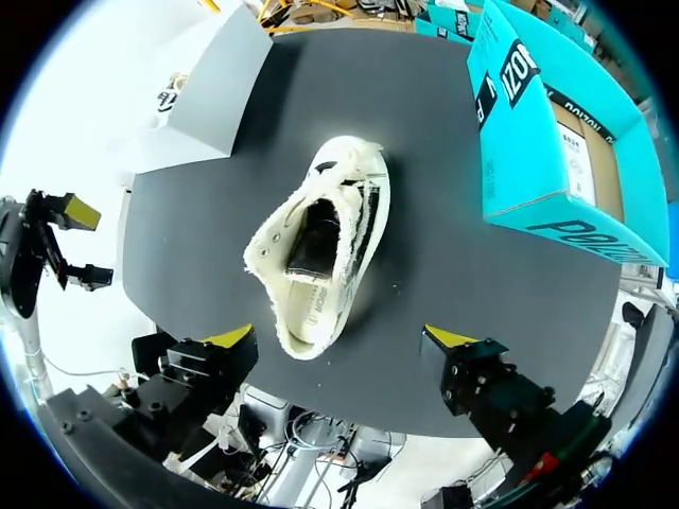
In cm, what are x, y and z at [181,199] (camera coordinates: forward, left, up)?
(33.6, 29.9, 10.0)

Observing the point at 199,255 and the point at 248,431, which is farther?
the point at 248,431

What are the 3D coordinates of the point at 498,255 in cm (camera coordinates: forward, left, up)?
(23.0, -19.8, -0.3)

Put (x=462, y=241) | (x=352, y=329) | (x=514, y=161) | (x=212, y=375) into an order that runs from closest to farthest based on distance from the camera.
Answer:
(x=212, y=375)
(x=514, y=161)
(x=462, y=241)
(x=352, y=329)

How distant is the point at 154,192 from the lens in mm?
361

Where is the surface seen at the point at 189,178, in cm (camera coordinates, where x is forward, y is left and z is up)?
(33.2, 28.2, 13.9)

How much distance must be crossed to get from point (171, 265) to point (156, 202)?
0.512 feet

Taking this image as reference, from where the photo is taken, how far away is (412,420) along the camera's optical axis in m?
0.26

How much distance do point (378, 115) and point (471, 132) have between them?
132mm

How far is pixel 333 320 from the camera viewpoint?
0.693ft

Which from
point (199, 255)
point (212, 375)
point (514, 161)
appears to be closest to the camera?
point (212, 375)

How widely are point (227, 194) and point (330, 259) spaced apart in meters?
0.22

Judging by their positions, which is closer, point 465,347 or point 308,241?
point 465,347

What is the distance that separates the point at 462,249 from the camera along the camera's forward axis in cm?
24.2

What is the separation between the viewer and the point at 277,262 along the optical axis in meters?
0.21

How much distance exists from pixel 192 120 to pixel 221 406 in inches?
12.60

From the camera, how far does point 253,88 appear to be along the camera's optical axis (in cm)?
30.4

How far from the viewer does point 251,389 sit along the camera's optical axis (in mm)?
873

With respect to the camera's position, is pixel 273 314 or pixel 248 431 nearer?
pixel 273 314

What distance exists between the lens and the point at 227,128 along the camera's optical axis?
0.938 feet

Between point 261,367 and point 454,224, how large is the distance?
1.128 ft

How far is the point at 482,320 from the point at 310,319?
0.718ft

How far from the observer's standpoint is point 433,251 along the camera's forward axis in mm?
250
